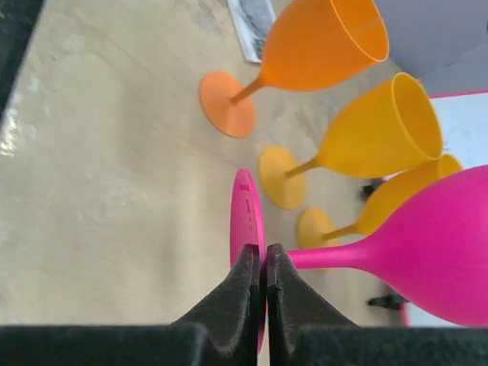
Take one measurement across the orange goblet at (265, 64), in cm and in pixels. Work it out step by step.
Physical span: about 18.3 cm
Endpoints: (200, 101), (374, 5)
Span in pixels = sqrt((374 - 200)^2 + (101 - 5)^2) = 199 px
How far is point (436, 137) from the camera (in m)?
0.378
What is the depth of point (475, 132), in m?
0.584
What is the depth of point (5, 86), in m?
0.283
